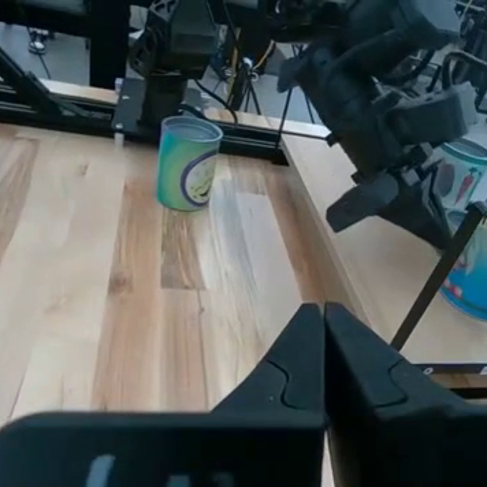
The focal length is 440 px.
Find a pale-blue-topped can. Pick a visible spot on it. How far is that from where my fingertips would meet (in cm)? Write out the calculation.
Where the fingertips would meet: at (317, 323), depth: about 10.9 cm
Pale-blue-topped can: at (192, 136), depth: about 47.4 cm
Forward = object depth - fingertip depth = 47.4 - 10.9 = 36.5 cm
Right of the fingertips: about -10.0 cm
Down from the fingertips: about -14.0 cm
Straight-line distance = sqrt(forward^2 + right^2 + down^2) = sqrt(36.5^2 + (-10.0)^2 + (-14.0)^2) = 40.4 cm
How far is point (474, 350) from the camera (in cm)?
35.5
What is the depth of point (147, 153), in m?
0.587
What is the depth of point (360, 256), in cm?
42.7
